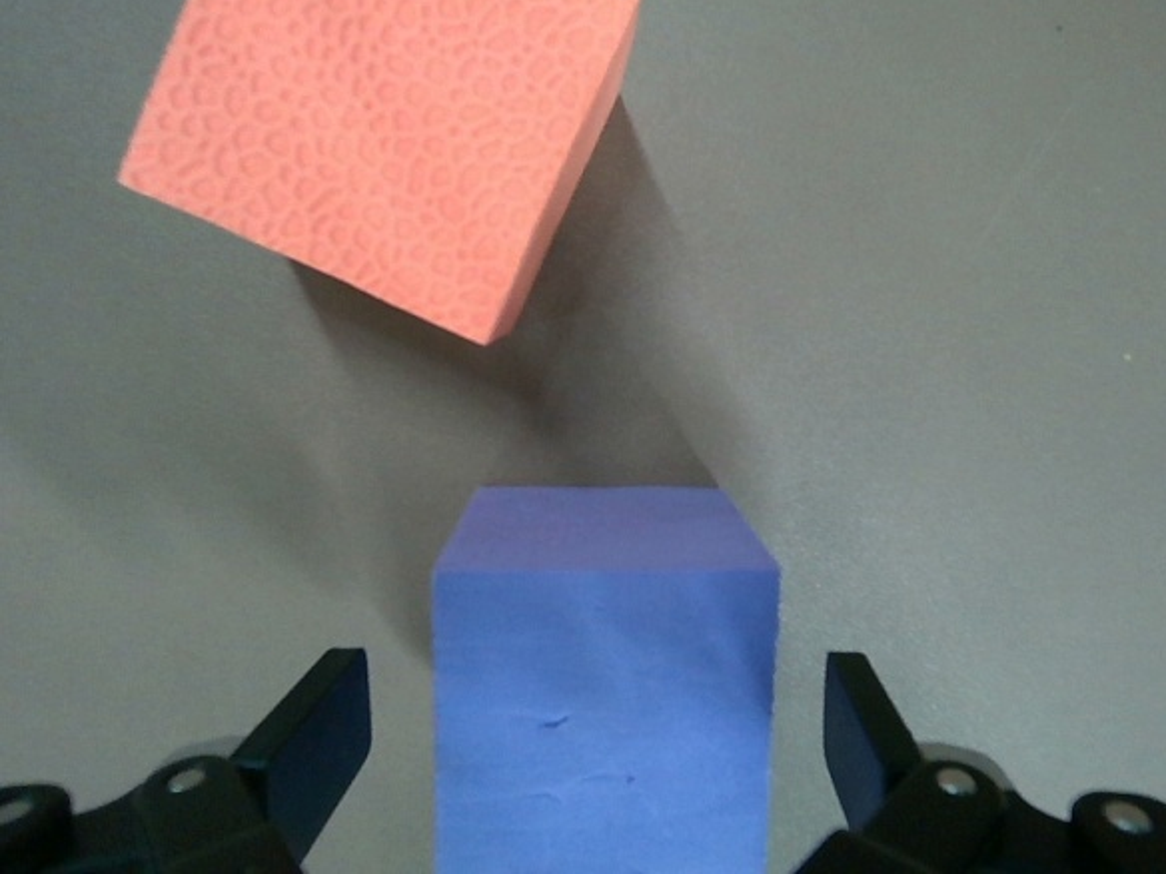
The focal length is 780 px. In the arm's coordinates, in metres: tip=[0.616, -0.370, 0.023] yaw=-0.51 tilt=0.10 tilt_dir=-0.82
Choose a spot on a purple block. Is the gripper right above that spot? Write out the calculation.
Purple block: pixel (601, 685)
Spot straight below the gripper: (596, 695)
Error right in the image ~ 0.000 m
Error up in the image ~ 0.016 m
Image right, in the arm's axes = (cos(yaw), sin(yaw)) = (cos(-0.51), sin(-0.51)) = (0.873, -0.488)
Image up, in the arm's axes = (-sin(yaw), cos(yaw)) = (0.488, 0.873)
Move = error right * image right + error up * image up = 0.000 * (0.873, -0.488) + 0.016 * (0.488, 0.873) = (0.008, 0.014) m
Target = tip + move = (0.616, -0.370) + (0.008, 0.014) = (0.624, -0.356) m
Distance to move = sqrt(0.008**2 + 0.014**2) = 0.016 m
Lined up (within 0.02 m)? 0.016 < 0.02, so yes
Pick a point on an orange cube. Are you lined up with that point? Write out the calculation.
Orange cube: pixel (380, 112)
Spot straight below the gripper: (596, 695)
Error right in the image ~ -0.031 m
Error up in the image ~ 0.111 m
Image right, in the arm's axes = (cos(yaw), sin(yaw)) = (cos(-0.51), sin(-0.51)) = (0.873, -0.488)
Image up, in the arm's axes = (-sin(yaw), cos(yaw)) = (0.488, 0.873)
Move = error right * image right + error up * image up = -0.031 * (0.873, -0.488) + 0.111 * (0.488, 0.873) = (0.027, 0.112) m
Target = tip + move = (0.616, -0.370) + (0.027, 0.112) = (0.643, -0.258) m
Distance to move = sqrt(0.027**2 + 0.112**2) = 0.115 m
Lined up (within 0.02 m)? 0.115 >= 0.02, so no
